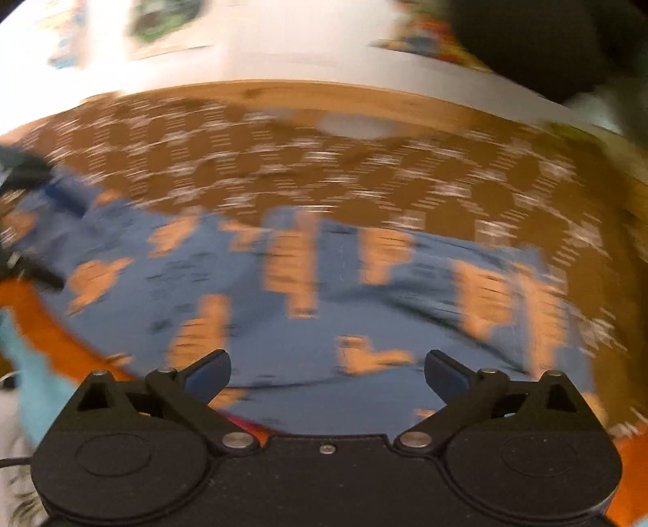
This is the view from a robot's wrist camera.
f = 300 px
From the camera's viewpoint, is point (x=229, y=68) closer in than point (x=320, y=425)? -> no
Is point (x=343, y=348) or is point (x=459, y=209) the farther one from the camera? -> It would be point (x=459, y=209).
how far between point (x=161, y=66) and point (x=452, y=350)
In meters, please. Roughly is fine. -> I'd say 0.78 meters.
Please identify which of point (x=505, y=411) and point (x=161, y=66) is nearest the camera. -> It's point (x=505, y=411).
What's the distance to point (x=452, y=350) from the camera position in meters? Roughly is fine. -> 0.21 meters from the camera.
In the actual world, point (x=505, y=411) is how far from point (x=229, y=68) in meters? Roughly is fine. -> It comes to 0.70 meters.
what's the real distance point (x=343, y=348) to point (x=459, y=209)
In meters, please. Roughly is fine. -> About 0.20 meters, straight-line.
